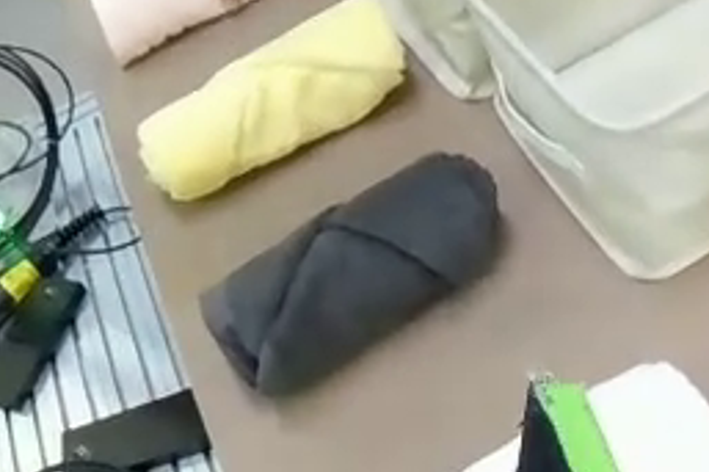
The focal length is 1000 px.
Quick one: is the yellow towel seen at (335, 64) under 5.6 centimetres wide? No.
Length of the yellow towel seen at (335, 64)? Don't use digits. Twenty-two centimetres.
